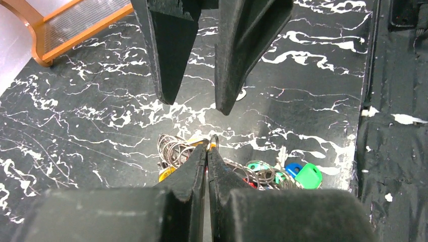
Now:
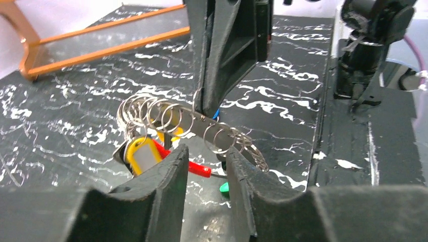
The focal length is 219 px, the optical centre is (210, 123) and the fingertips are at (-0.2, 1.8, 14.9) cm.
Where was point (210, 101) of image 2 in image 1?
[224, 101]
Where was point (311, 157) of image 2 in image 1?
[359, 115]
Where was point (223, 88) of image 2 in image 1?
[241, 72]
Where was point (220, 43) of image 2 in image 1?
[231, 21]
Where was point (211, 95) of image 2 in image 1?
[224, 93]
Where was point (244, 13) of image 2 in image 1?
out of view
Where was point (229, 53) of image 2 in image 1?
[249, 21]
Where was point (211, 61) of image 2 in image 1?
[221, 48]
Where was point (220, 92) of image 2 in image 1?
[238, 78]
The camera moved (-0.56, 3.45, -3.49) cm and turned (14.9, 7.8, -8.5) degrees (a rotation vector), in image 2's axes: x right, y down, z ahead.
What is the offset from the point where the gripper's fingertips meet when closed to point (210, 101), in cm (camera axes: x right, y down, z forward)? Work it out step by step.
Same point in image 1: (224, 101)
Lens distortion: small
Corrected for the turn = (224, 101) rotated by (-14.9, -7.8, 8.5) degrees = (193, 158)
Parallax in y = 158 − 101 = 57 px
Pixels from centre = 158 − 123 = 35 px
Depth = (focal length × move down − pixels from centre × move ahead) / parallax = (219 × 3.45 − 35 × (-3.49)) / 57 = (755.55 − (-122.15)) / 57 = 877.7 / 57 = 15.4 cm
Right of the camera = (x − centre x) × depth / focal length = (210 − 210) × 15.4 / 219 = 0.0 cm
Down from the camera = (y − centre y) × depth / focal length = (101 − 123) × 15.4 / 219 = -1.5 cm
Offset = (right, down, depth) − fingertips = (0.0, -1.5, 15.4) − (-0.2, 1.8, 14.9) = (0.2, -3.3, 0.5) cm
Between the fingers? no
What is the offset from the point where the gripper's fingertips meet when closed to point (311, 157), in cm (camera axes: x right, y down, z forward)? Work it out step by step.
Same point in image 1: (359, 115)
Lens distortion: small
Corrected for the turn = (359, 115) rotated by (-14.9, -7.8, 8.5) degrees = (319, 190)
Parallax in y = 190 − 157 = 33 px
Pixels from centre = 190 − 123 = 67 px
Depth = (focal length × move down − pixels from centre × move ahead) / parallax = (219 × 3.45 − 67 × (-3.49)) / 33 = (755.55 − (-233.83)) / 33 = 989.38 / 33 = 30.0 cm
Right of the camera ≈ 14.0 cm
Down from the camera ≈ 4.8 cm
Offset = (right, down, depth) − fingertips = (14.0, 4.8, 30.0) − (-0.2, 1.8, 14.9) = (14.2, 3.0, 15.1) cm
Between the fingers? no
